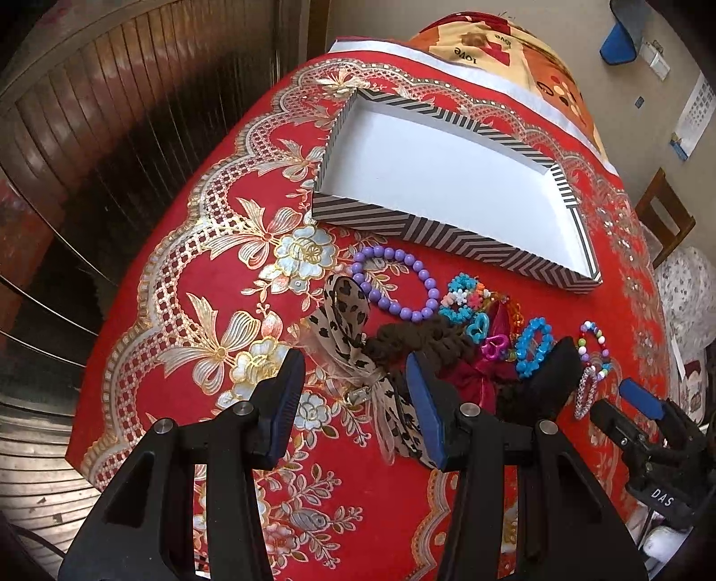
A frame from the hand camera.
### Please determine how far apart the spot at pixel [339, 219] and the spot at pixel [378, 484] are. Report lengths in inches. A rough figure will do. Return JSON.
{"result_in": 8}

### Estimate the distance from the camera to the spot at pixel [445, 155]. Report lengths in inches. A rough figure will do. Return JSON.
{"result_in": 12}

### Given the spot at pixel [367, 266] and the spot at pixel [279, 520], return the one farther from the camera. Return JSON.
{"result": "spot at pixel [367, 266]"}

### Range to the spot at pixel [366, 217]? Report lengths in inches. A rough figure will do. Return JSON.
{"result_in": 9}

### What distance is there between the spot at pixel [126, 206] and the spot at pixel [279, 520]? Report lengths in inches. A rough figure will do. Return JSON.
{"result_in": 16}

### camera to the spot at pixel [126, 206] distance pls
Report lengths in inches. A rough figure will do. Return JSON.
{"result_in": 10}

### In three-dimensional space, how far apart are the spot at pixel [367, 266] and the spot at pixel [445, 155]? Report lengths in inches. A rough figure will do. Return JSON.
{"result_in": 8}

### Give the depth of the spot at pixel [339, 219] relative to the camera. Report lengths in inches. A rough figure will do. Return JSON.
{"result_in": 9}

